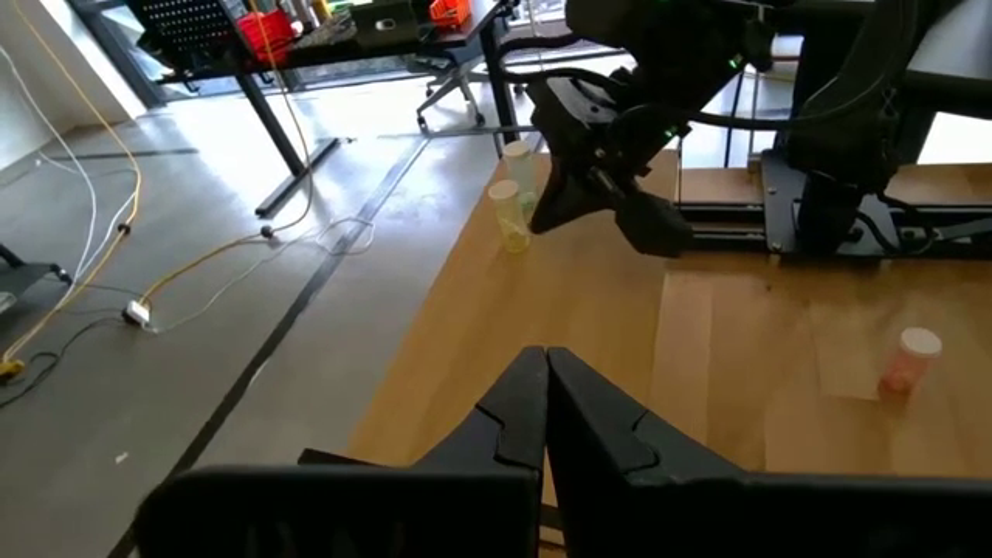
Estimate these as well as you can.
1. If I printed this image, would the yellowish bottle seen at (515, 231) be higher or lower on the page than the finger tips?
higher
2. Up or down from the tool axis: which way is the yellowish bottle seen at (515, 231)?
down
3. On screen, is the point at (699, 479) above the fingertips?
no
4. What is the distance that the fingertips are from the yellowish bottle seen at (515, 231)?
364 mm
